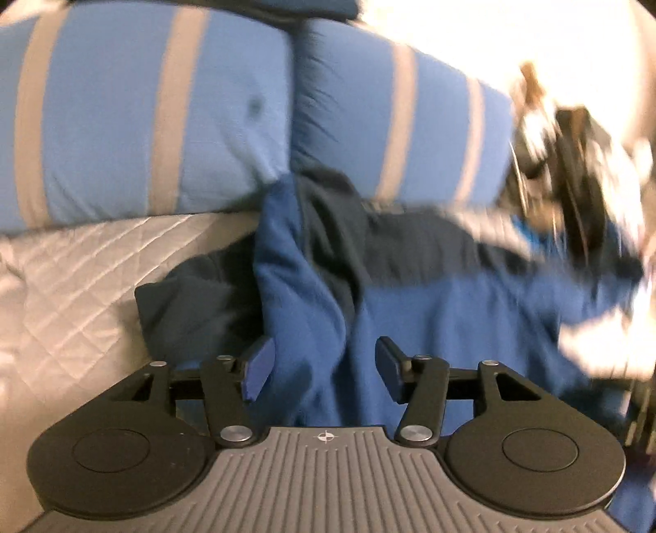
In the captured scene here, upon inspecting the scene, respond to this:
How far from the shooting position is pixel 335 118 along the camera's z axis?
0.403 meters

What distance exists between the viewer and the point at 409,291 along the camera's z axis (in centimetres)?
32.6

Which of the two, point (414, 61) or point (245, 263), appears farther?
point (414, 61)

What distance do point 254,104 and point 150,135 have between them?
0.138 meters

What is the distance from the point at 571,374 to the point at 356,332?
27.8cm

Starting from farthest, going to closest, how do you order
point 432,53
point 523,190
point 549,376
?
1. point 523,190
2. point 432,53
3. point 549,376

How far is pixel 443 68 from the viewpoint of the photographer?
0.445 m

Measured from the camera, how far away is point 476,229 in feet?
1.804

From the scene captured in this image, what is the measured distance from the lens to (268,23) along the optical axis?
12.73 inches

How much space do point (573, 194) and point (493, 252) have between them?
377 millimetres

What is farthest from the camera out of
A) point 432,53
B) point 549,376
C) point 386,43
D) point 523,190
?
point 523,190

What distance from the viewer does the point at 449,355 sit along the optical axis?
0.923 ft

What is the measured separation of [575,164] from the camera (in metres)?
0.566

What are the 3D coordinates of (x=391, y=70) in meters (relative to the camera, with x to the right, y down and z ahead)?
(0.101, -0.310, 0.400)

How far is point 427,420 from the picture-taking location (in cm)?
6.3

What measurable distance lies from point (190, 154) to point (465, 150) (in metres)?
0.487

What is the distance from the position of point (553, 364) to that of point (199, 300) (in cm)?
39.8

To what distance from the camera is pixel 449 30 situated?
47.8 centimetres

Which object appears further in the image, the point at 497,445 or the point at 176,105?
the point at 176,105

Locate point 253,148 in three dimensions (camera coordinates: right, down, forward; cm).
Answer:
(-9.5, -15.2, 36.3)

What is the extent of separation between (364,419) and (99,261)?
0.327 m

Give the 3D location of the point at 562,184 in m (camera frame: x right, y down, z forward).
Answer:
(0.591, -0.206, 0.571)

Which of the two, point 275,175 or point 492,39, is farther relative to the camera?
point 492,39
